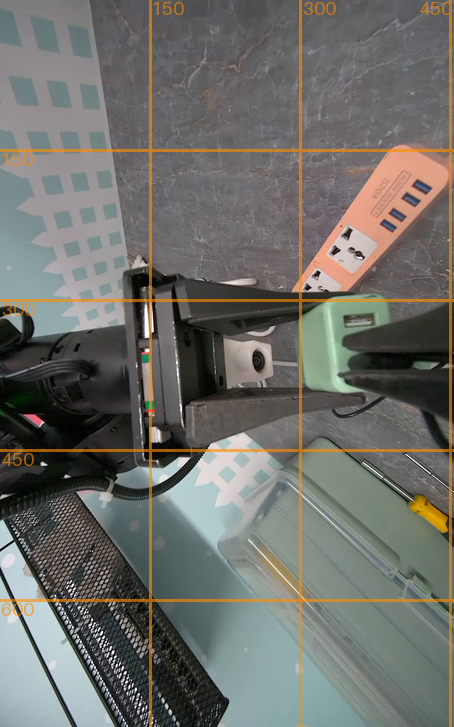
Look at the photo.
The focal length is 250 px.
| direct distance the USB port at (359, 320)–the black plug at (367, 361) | 2.4 cm |
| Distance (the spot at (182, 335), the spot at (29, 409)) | 10.7 cm |
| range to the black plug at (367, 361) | 9.0 cm |
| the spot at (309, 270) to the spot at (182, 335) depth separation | 15.9 cm |
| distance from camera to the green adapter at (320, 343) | 10.9 cm |
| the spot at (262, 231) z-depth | 33.2 cm |
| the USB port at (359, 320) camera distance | 10.6 cm |
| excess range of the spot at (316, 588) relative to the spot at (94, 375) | 17.4 cm |
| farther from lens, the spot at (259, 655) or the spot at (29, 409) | The spot at (259, 655) |
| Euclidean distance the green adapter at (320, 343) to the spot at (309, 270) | 20.3 cm |
